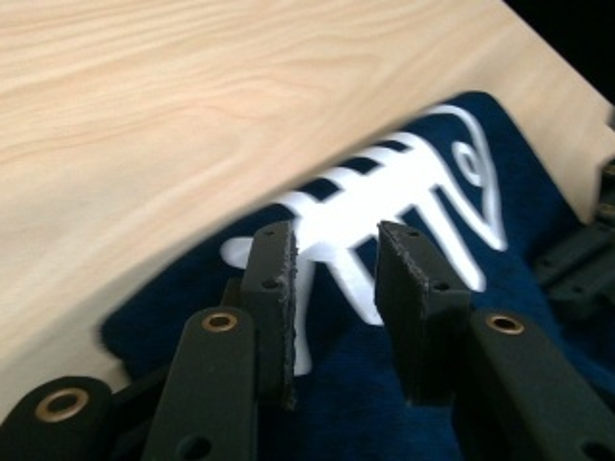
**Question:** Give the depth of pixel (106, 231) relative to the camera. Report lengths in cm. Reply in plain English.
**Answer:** In camera coordinates, pixel (106, 231) has a depth of 13.5cm.

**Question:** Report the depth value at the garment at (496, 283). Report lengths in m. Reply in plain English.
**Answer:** The garment at (496, 283) has a depth from the camera of 0.148m.

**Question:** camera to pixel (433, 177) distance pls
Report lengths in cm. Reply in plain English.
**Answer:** The distance from the camera to pixel (433, 177) is 15.2cm.

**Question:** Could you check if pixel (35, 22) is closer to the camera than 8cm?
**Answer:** No.

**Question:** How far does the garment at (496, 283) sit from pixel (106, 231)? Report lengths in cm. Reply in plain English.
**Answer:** Going straight from pixel (106, 231) to the garment at (496, 283) covers 13.4cm.

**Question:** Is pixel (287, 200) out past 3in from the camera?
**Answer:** Yes.

